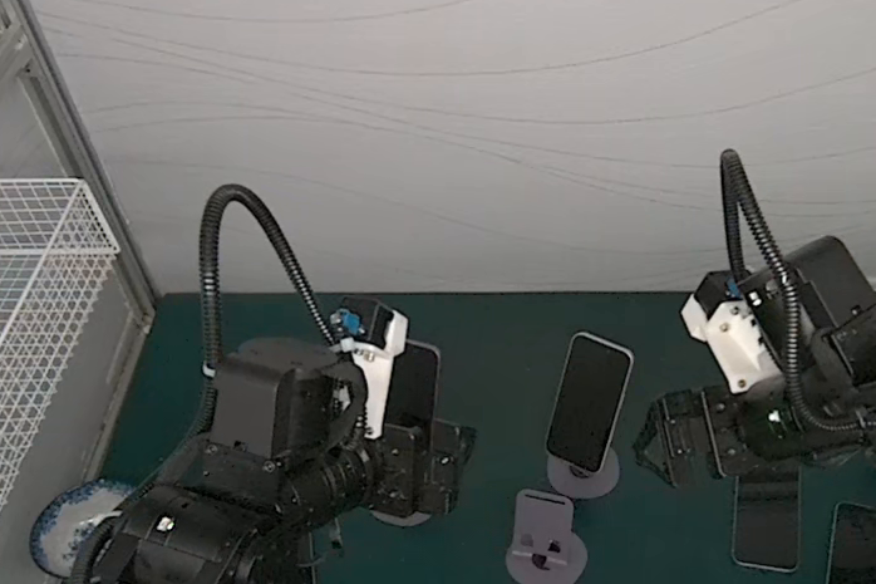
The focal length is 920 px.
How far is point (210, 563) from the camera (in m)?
0.477
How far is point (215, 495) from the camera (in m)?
0.526
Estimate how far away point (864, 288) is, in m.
0.546
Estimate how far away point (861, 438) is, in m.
0.504
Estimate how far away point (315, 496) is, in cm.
56.5
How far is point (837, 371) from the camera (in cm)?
52.8
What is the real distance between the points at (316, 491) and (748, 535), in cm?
57.3
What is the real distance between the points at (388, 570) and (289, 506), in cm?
46.9
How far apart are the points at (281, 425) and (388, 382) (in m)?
0.127
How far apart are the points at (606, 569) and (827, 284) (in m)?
0.528
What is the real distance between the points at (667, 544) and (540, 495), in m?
0.175
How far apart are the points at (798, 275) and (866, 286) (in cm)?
4.7
